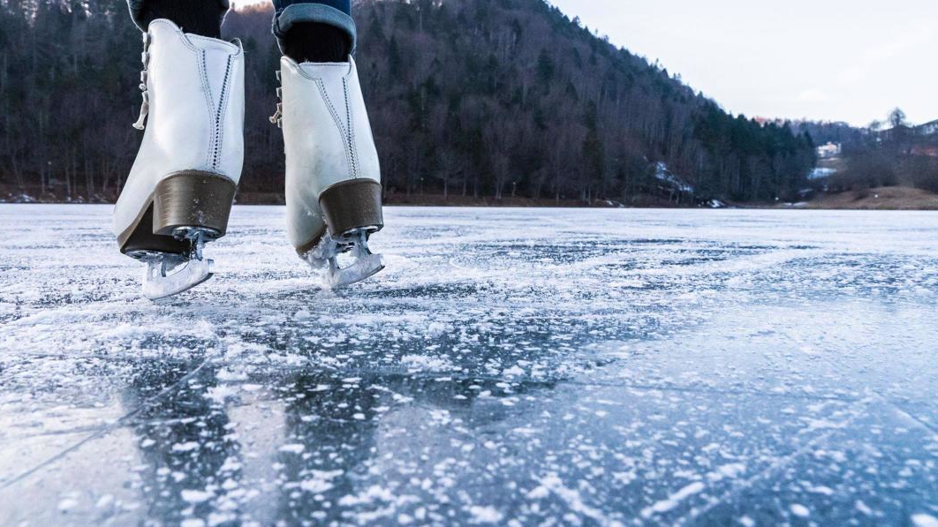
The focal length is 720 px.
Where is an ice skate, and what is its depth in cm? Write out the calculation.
Pixel: (183, 158)
Edges: (162, 297), (197, 36)
Span in the image = √((197 − 162)² + (297 − 36)²) = 263 px
Actual span ≈ 26.6 cm
Depth = focal length × actual span ÷ span in the image = 720 × 26.6 ÷ 263 = 72.8 cm
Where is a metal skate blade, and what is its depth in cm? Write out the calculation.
Pixel: (176, 278)
Edges: (141, 284), (213, 266)
Span in the image = √((213 − 141)² + (284 − 266)²) = 74 px
Actual span ≈ 7.6 cm
Depth = focal length × actual span ÷ span in the image = 720 × 7.6 ÷ 74 = 73.9 cm
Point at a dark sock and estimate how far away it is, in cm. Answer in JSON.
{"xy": [185, 7], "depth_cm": 75.8}
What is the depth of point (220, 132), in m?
0.729
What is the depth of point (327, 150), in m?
0.810
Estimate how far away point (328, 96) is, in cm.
82.5
